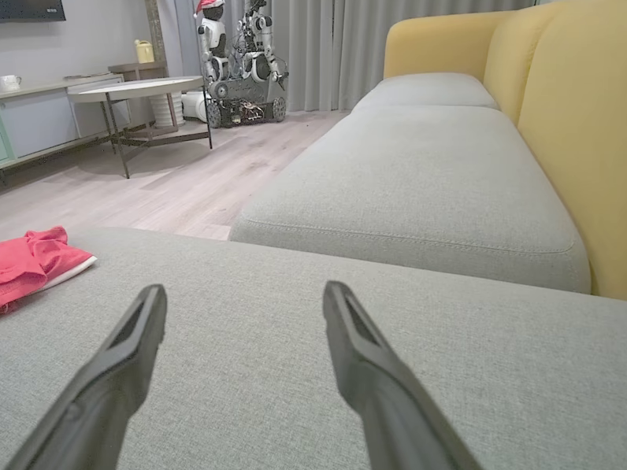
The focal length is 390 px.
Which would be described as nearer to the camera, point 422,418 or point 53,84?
point 422,418

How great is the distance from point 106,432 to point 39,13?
10.627ft

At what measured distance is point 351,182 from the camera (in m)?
0.766

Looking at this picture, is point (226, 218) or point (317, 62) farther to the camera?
point (317, 62)

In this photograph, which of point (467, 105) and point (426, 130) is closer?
point (426, 130)

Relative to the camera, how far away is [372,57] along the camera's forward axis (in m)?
3.684

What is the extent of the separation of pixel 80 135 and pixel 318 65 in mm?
2280

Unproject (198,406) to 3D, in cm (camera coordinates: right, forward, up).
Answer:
(-8.2, 26.5, -12.5)

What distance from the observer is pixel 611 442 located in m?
0.255

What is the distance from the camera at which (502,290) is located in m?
0.432

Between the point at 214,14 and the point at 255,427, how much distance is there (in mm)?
4043

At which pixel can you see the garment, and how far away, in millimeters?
(3,276), 371 millimeters

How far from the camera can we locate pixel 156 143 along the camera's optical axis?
8.093 ft

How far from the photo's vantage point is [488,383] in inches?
11.59

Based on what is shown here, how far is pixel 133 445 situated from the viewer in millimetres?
235

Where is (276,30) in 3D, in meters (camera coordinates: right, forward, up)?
(-0.366, 3.784, 1.932)

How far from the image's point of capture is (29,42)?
234.5 centimetres

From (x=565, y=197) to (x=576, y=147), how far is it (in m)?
0.092
